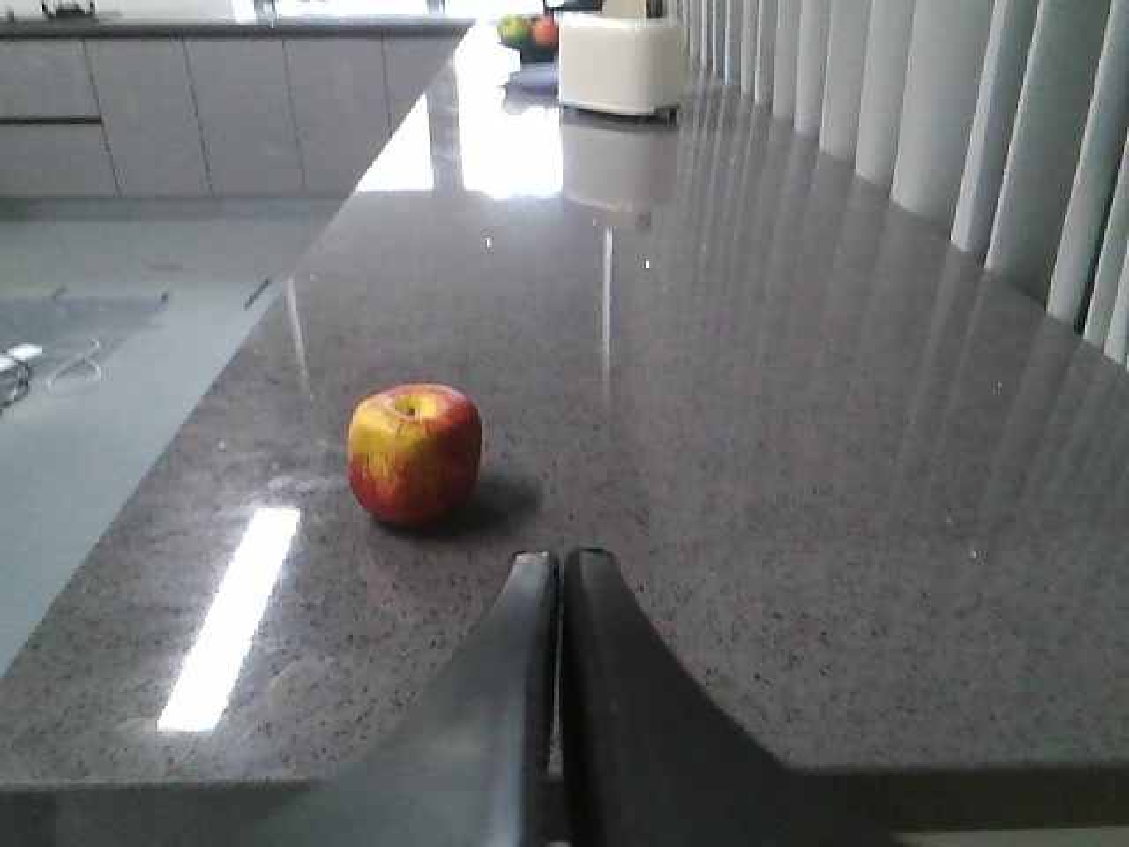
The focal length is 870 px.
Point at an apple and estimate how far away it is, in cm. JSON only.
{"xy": [413, 433], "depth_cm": 44.6}
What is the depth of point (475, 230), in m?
1.001
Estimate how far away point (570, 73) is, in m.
1.685
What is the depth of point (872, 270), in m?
0.861
